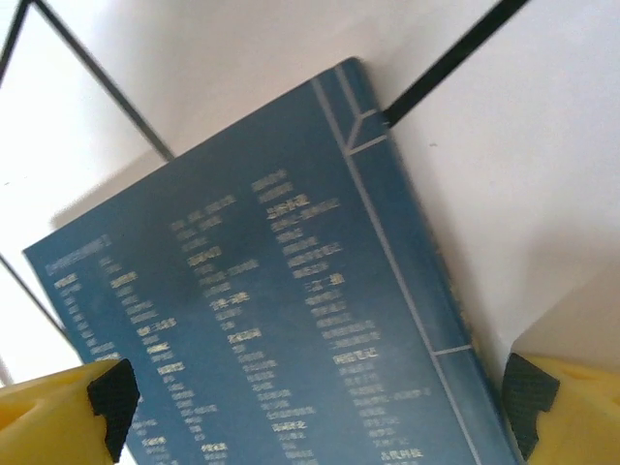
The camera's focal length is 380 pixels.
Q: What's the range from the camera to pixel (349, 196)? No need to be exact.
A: Pixel (349, 196) sits about 9 centimeters away.
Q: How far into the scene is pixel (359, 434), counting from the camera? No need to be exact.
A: The camera is 10 centimeters from pixel (359, 434).
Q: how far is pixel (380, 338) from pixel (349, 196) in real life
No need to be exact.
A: It comes to 4 centimeters.
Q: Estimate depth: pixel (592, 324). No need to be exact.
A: Estimated at 8 centimeters.
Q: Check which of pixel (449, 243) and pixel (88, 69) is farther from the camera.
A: It's pixel (88, 69).
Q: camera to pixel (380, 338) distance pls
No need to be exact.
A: Roughly 9 centimeters from the viewpoint.
